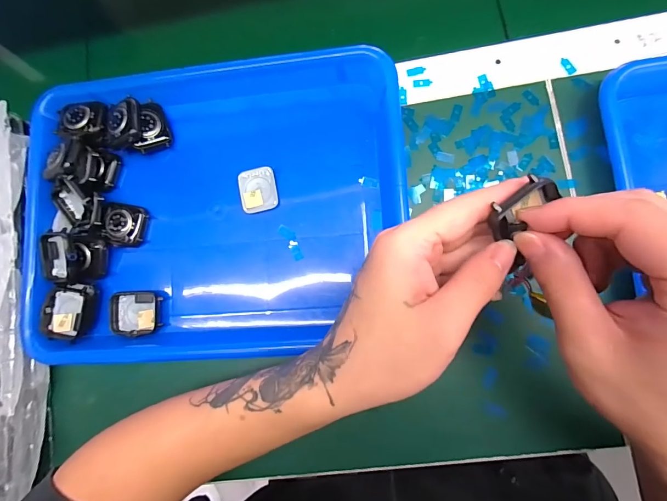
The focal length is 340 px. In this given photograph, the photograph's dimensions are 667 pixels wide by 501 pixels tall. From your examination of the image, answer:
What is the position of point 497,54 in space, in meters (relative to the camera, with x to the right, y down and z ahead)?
(0.146, -0.173, 0.301)

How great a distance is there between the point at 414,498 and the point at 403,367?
0.215 m

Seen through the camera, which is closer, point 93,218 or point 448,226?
point 448,226

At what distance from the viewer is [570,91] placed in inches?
11.45

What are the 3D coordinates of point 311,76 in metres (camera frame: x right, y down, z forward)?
(-0.020, -0.156, 0.305)

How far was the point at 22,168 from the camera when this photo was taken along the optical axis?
308mm

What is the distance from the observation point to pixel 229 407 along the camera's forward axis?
7.48 inches

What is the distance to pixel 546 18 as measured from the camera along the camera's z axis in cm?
43.3

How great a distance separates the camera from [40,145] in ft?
1.006

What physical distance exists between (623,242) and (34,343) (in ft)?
1.348

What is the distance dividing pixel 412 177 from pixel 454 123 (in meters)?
0.060

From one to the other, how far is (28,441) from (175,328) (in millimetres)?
150

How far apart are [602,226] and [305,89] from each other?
25.5 cm

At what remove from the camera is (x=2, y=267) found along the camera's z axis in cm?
27.9

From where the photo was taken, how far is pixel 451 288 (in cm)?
16.3

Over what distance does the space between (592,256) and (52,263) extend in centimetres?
40.2

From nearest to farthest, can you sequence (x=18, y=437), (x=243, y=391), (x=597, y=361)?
(x=597, y=361) → (x=243, y=391) → (x=18, y=437)

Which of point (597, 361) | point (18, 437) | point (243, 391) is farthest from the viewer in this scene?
point (18, 437)

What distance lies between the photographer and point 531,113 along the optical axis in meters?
0.291

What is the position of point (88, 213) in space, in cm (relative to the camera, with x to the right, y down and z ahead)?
(-21.3, -3.2, 29.5)

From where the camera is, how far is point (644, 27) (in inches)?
11.36

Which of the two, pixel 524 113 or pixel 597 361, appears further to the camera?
pixel 524 113
